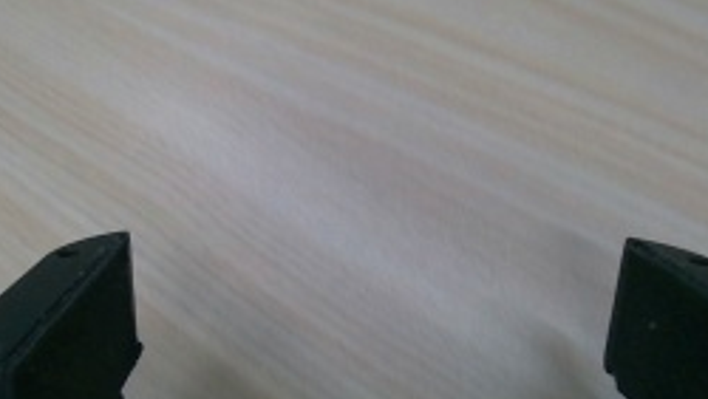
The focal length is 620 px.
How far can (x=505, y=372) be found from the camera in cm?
11.4

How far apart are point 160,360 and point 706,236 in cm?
11.1

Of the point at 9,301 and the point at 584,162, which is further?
the point at 584,162

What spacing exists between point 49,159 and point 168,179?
0.03 meters

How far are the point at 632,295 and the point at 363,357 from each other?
48mm

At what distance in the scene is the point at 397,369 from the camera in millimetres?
114

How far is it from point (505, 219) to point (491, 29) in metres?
0.05

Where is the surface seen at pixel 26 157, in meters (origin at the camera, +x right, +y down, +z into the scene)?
(-0.075, -0.010, 0.135)

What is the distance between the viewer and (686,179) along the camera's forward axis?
133 mm

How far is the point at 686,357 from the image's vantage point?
80mm

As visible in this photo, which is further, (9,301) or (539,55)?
(539,55)

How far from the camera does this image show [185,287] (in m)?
0.12

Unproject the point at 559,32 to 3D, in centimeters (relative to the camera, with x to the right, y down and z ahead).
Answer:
(4.9, -4.0, 15.3)

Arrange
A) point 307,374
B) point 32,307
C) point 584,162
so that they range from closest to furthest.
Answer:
point 32,307, point 307,374, point 584,162

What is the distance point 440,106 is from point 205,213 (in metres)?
0.06

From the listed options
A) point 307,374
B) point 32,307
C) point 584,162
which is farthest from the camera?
point 584,162

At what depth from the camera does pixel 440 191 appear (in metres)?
0.13

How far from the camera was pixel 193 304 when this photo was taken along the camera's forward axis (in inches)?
4.69

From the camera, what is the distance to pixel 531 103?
143 millimetres

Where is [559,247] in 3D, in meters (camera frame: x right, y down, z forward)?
(0.041, 0.010, 0.126)

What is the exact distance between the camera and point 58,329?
6.8 centimetres

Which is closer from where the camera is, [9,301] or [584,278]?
[9,301]

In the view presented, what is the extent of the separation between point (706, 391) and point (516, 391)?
0.129ft
